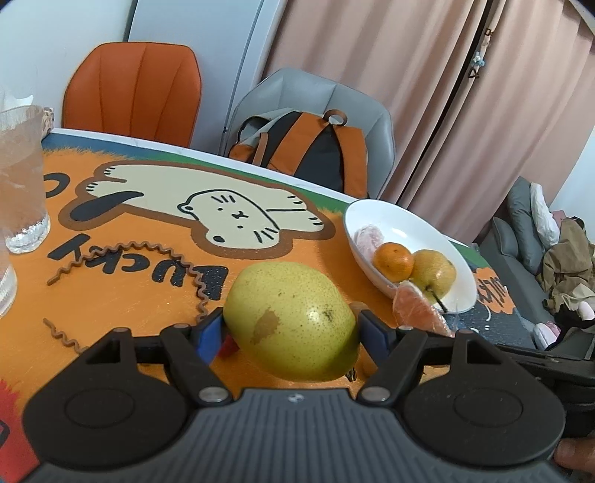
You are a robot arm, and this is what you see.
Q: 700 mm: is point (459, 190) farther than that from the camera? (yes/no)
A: yes
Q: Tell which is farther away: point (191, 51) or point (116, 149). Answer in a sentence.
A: That would be point (191, 51).
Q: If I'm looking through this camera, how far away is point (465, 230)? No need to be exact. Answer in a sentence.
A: That's 1758 mm.
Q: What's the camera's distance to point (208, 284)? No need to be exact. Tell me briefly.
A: Approximately 231 mm.
